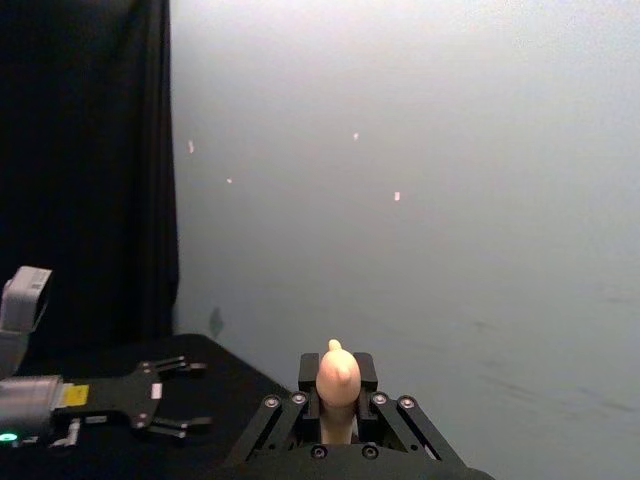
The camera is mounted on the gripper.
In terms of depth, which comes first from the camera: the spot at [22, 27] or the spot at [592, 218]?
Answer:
the spot at [592, 218]
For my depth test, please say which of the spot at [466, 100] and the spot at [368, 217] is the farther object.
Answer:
the spot at [368, 217]
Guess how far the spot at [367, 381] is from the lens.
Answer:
~14.3 centimetres
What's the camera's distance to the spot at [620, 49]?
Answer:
~34.0 centimetres
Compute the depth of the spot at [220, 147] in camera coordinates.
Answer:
~85.4 centimetres
